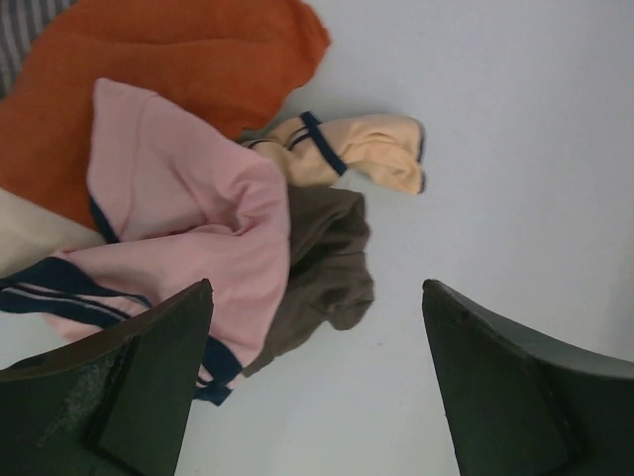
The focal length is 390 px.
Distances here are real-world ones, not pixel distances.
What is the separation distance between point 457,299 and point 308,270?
131mm

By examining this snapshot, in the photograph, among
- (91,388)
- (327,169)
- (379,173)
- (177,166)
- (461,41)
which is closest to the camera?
(91,388)

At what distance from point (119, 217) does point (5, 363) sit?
0.12 m

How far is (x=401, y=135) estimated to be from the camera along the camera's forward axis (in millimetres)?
268

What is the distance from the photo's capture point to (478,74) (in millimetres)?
329

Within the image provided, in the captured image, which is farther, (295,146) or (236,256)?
(295,146)

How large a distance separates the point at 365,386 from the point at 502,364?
0.24m

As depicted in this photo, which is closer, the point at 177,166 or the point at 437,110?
the point at 177,166

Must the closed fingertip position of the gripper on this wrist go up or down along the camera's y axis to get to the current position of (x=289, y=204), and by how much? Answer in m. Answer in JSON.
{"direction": "up", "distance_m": 0.039}

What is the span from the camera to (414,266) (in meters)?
0.32

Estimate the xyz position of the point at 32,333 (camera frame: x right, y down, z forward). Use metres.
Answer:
(-0.172, 0.055, 0.228)

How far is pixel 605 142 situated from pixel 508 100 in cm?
13.1

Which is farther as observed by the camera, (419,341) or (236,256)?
(419,341)

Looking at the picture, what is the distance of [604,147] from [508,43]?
0.15 meters

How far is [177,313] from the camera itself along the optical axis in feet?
0.37

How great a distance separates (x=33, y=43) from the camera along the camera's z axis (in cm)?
18.8

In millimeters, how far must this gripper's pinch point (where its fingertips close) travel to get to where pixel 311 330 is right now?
111

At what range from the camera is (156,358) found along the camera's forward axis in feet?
0.32

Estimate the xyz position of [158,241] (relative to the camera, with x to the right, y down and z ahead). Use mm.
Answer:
(-81, 0, 193)

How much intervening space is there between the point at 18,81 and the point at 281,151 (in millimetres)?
136

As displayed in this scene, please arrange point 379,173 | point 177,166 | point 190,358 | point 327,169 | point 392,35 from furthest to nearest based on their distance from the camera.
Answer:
point 392,35
point 379,173
point 327,169
point 177,166
point 190,358

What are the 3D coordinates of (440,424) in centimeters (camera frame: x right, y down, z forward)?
(10.5, 16.1, 33.7)

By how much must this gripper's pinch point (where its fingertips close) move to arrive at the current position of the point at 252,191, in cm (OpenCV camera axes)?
(-3.3, -4.3, 4.9)

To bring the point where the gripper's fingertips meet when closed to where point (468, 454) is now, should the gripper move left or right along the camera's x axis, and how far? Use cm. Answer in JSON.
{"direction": "right", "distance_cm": 4.2}

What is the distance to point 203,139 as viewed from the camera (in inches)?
7.51

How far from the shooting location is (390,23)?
11.74 inches

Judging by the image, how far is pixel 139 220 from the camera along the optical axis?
198mm
